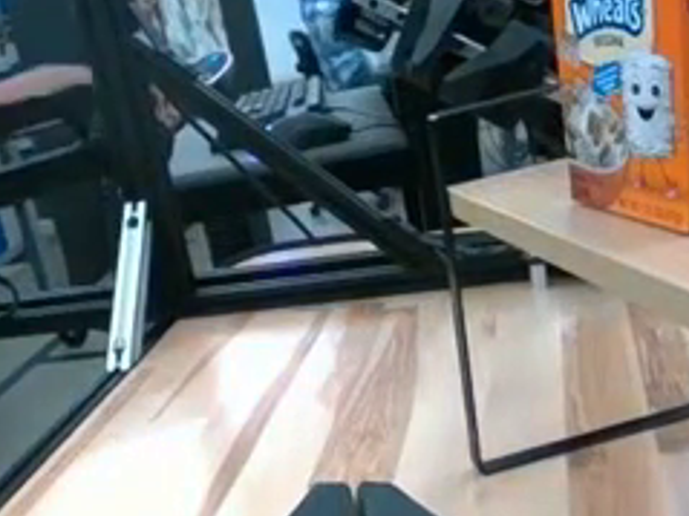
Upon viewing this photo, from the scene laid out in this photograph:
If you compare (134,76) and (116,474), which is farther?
(134,76)

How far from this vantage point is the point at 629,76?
331mm

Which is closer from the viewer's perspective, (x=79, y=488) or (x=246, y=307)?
(x=79, y=488)

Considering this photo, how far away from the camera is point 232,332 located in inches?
29.64

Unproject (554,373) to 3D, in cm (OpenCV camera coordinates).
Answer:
(12.7, 7.2, 58.0)

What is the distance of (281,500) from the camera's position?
493mm

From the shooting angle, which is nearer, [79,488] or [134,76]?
[79,488]

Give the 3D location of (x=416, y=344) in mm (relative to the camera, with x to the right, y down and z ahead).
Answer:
(49, 62, 665)

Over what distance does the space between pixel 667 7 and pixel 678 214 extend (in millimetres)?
66

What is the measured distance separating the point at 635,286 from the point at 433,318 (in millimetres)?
404

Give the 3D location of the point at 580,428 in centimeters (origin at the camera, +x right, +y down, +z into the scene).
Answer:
(12.7, 9.3, 51.0)

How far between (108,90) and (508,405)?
43.8cm

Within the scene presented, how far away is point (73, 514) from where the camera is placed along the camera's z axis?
514 millimetres

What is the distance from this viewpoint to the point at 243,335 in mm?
740

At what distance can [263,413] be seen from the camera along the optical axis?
59.9cm

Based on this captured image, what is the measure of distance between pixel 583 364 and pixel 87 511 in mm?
313

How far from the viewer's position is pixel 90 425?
2.056ft

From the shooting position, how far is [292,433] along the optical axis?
56.6 centimetres

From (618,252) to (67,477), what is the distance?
385 mm

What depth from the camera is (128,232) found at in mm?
817

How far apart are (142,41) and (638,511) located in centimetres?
55.7
